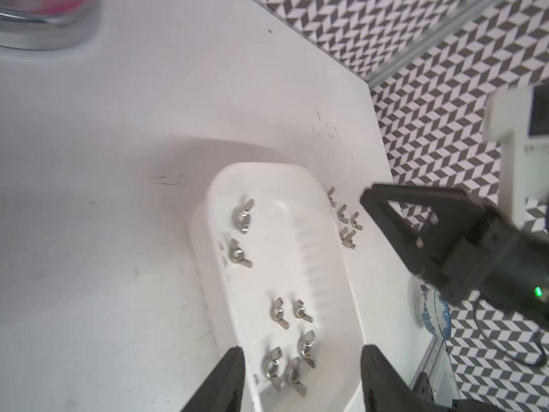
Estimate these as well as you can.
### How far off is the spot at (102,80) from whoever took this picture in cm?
20.3 cm.

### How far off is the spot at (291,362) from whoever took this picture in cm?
25.1 cm.

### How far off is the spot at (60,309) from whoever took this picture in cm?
15.3 cm.

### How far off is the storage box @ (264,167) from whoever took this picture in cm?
23.2 cm.

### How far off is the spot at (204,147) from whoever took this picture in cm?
25.0 cm.

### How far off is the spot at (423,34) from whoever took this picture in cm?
56.9 cm.

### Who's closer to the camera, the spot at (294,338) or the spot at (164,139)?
The spot at (164,139).

